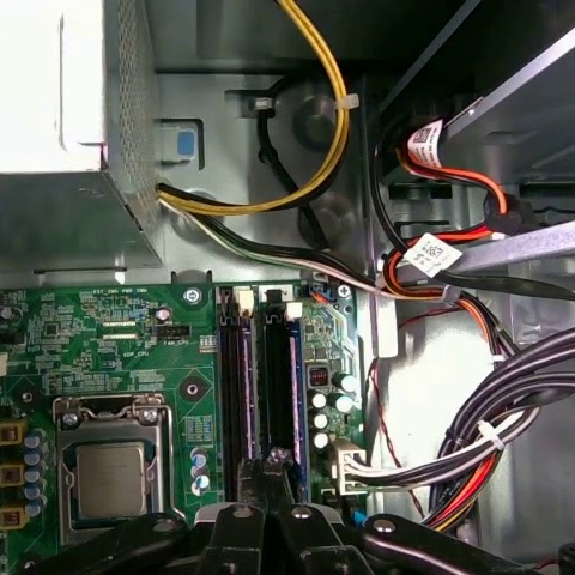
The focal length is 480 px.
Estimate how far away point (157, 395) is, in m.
0.22
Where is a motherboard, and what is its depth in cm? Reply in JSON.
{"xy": [28, 419], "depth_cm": 21.5}
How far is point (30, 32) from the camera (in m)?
0.08
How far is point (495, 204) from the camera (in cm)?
16.4
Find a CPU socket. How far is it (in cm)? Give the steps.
Pixel: (113, 437)
Edges: (57, 471), (167, 465)
Span in the image = √((167 − 57)² + (471 − 465)²) = 110 px
True span ≈ 4.9 cm
Depth = focal length × true span / span in the image = 480 × 4.9 / 110 = 21.4 cm
